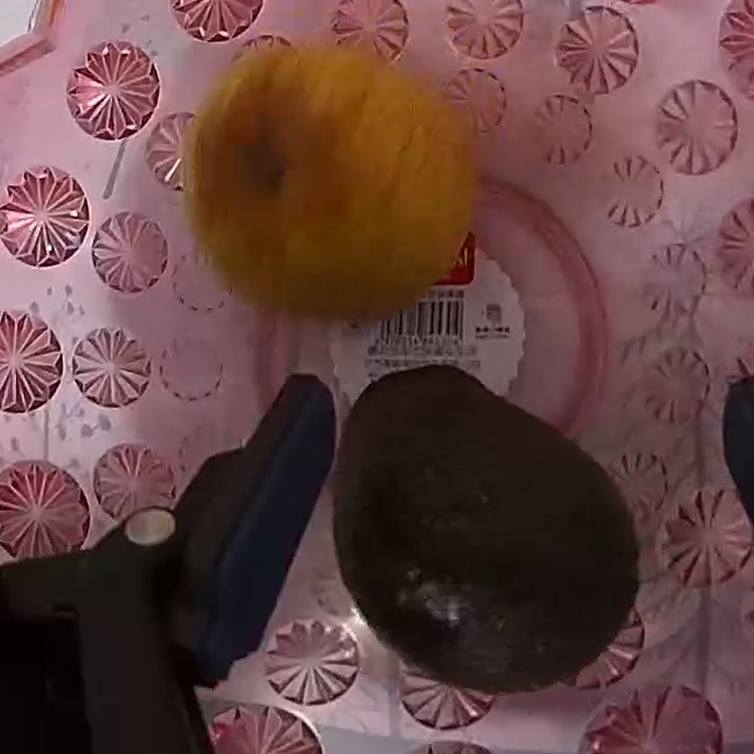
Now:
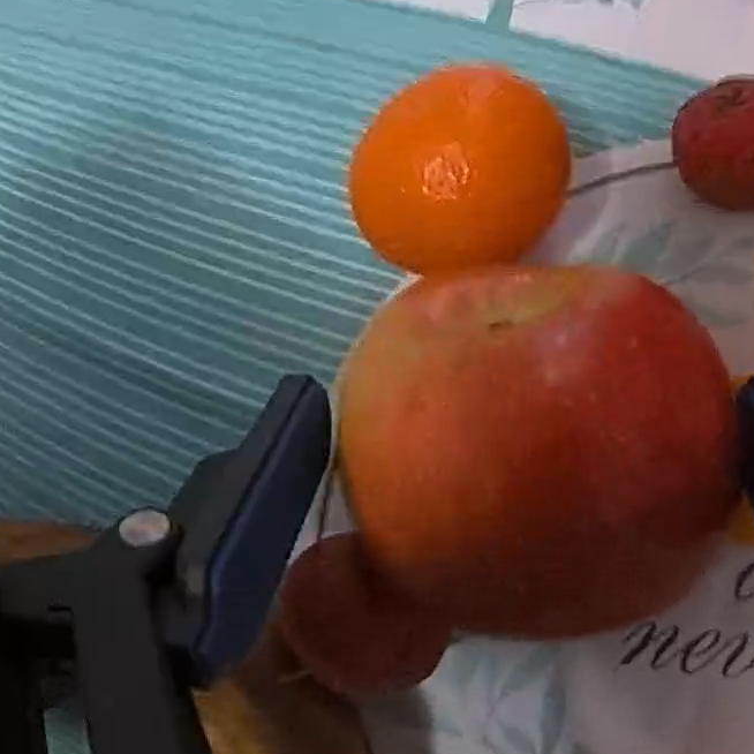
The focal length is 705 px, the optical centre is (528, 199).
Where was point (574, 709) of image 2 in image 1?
out of view
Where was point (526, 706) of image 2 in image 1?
out of view
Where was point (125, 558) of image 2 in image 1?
on the gripper
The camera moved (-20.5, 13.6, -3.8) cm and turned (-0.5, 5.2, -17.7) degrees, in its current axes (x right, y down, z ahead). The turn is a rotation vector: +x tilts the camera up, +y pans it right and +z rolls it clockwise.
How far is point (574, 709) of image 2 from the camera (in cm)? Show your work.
Same point in image 1: out of view, so can't triangulate
Depth by eye ~ 12.2 cm
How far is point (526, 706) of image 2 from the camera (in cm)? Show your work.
Same point in image 1: out of view, so can't triangulate
Depth by eye ~ 12.2 cm
